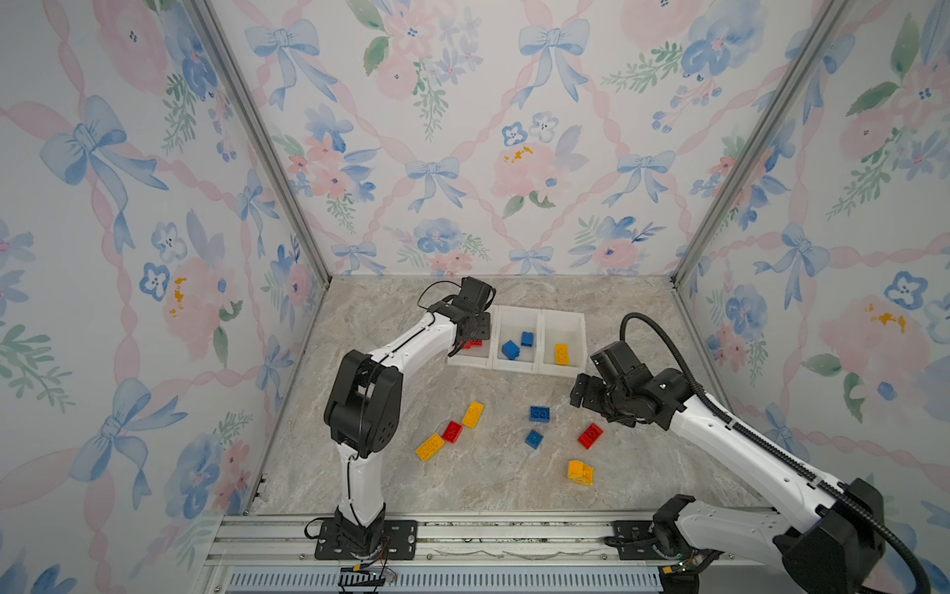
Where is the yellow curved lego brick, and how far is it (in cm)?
(562, 352), 102.7 cm
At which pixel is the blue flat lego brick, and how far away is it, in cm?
(538, 414), 91.4 cm
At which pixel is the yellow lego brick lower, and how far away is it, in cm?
(425, 451), 85.6 cm
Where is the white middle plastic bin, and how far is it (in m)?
(518, 330), 1.088 m
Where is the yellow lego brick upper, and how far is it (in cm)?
(473, 415), 91.1 cm
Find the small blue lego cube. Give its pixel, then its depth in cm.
(534, 439), 87.3 cm
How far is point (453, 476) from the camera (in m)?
0.840
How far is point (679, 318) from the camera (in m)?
1.140
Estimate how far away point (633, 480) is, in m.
0.836
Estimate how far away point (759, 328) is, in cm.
90.9
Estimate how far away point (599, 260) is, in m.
1.216
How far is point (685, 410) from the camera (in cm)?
51.7
